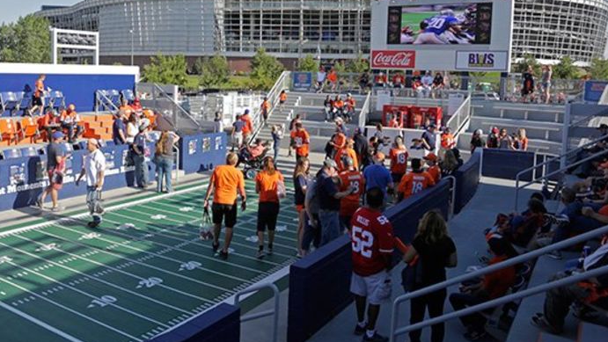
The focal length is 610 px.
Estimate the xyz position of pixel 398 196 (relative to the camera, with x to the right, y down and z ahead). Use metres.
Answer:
(1.95, 0.54, 13.17)

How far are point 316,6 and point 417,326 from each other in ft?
249

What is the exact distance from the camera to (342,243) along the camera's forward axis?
8.25 metres

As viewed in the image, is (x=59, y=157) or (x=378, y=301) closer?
(x=378, y=301)

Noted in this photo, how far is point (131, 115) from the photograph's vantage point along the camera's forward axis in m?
20.6

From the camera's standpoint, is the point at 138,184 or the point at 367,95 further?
the point at 367,95

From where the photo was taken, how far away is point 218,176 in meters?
11.2

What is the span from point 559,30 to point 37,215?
8033 cm

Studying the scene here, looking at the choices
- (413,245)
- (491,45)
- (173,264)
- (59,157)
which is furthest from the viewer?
(491,45)

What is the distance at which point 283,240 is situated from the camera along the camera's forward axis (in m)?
13.5

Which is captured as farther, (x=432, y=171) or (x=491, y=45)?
(x=491, y=45)

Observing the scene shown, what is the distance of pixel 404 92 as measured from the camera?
31.5 meters

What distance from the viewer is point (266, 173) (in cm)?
1093

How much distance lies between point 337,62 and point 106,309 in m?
65.7

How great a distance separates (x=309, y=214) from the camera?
1037 cm

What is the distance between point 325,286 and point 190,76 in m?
69.8

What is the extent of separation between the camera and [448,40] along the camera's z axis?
30.4m

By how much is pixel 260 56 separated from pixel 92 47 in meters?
33.9

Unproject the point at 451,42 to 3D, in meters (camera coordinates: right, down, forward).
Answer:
(7.00, -6.15, 30.31)

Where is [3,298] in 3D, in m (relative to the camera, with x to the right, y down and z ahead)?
(-4.76, 2.02, 9.29)

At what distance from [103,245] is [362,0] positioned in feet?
223

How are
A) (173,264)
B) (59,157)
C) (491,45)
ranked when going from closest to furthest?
(173,264), (59,157), (491,45)

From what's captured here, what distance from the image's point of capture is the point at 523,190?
18979 millimetres
